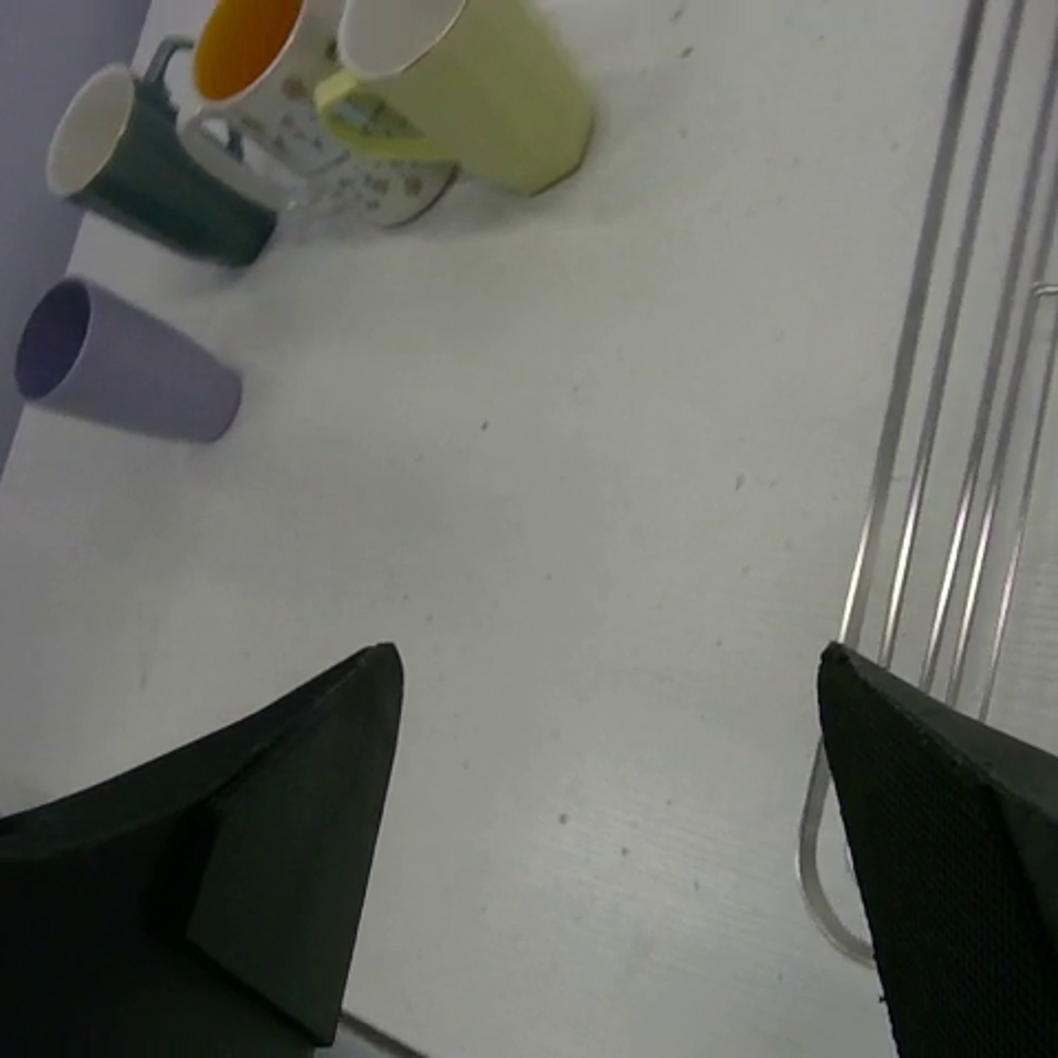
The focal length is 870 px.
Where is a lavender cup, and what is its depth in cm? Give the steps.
Location: (98, 362)
Edge pixels: (103, 424), (156, 320)
Apparent size = √((156 − 103)² + (424 − 320)²) = 117 px
Actual size ≈ 6.7 cm
Distance = focal length × actual size / apparent size = 870 × 6.7 / 117 = 49.8 cm
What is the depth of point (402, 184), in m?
0.475
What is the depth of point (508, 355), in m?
0.444
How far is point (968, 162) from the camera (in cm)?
34.4
